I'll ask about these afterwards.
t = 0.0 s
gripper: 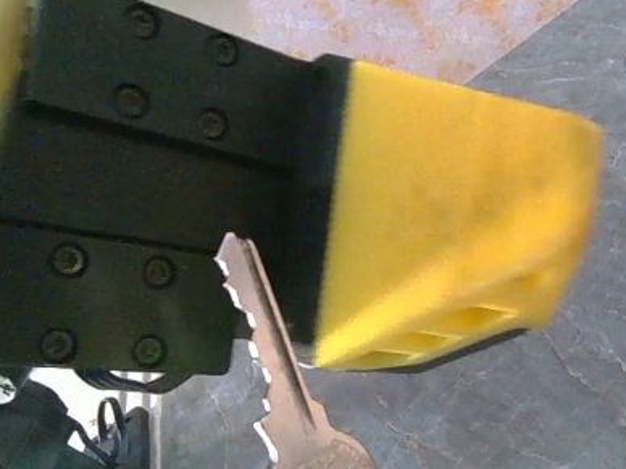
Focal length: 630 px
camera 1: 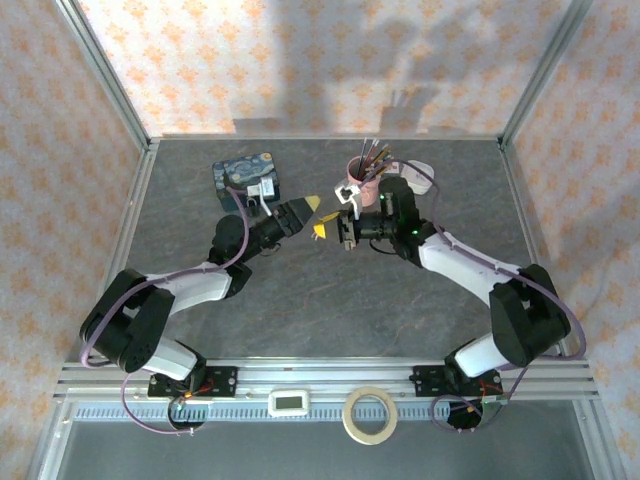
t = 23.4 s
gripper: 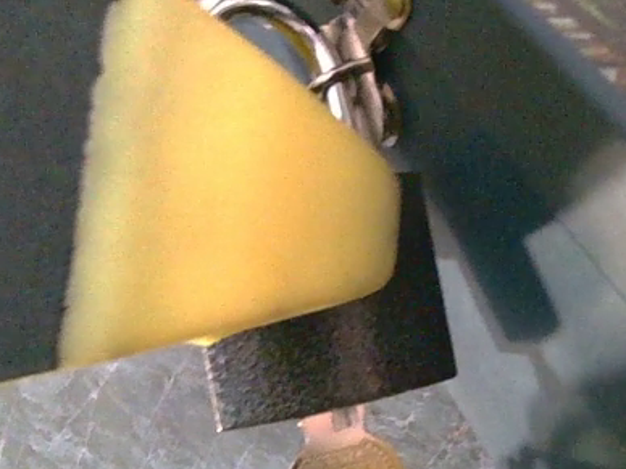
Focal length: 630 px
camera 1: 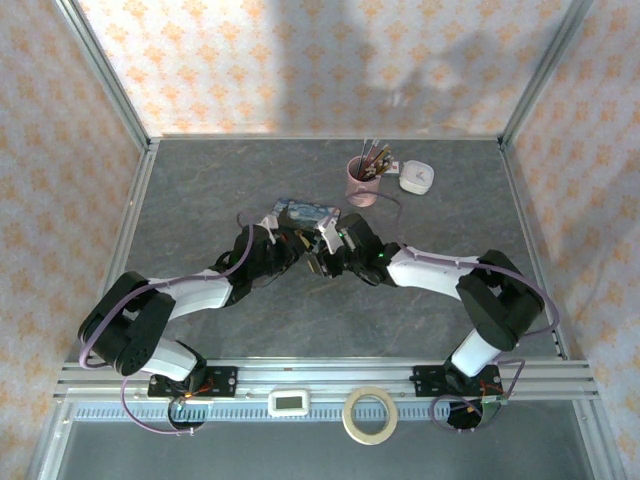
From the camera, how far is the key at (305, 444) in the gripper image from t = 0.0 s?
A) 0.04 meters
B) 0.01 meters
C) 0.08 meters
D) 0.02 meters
C) 0.08 meters
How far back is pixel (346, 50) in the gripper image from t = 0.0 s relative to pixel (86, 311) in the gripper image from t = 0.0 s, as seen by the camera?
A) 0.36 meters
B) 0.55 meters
B) 0.55 meters
